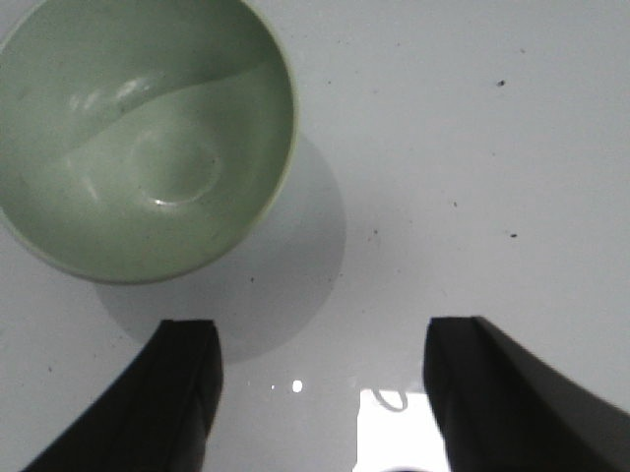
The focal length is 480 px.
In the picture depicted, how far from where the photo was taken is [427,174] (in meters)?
0.26

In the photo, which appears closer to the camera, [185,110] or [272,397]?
[272,397]

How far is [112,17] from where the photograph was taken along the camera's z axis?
9.22 inches

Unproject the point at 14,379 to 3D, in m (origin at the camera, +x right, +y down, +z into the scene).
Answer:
(-0.151, 0.078, 0.248)

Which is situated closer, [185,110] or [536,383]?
[536,383]

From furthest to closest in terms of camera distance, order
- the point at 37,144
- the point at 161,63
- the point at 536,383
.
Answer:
the point at 161,63 > the point at 37,144 > the point at 536,383

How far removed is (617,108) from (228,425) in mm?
262

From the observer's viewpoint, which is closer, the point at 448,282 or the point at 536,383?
the point at 536,383

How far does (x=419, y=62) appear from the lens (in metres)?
0.27

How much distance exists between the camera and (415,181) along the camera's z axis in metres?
0.26

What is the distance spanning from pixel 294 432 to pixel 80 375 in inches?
4.42

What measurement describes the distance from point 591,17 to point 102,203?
28.3 cm

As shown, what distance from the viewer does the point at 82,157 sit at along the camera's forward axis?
254 mm

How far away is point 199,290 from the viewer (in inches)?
9.93

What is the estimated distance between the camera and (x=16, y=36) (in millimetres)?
218

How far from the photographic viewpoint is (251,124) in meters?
0.25

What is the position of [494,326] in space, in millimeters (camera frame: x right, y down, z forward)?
(40, 23, 107)

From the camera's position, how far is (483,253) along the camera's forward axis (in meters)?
0.25

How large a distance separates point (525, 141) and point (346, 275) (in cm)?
11.9

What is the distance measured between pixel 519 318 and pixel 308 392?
4.45 inches

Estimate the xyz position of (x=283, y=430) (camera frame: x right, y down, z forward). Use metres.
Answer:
(-0.014, 0.102, 0.243)

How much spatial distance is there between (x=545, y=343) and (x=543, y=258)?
0.04 meters

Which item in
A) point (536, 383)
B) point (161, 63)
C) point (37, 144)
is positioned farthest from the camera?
point (161, 63)
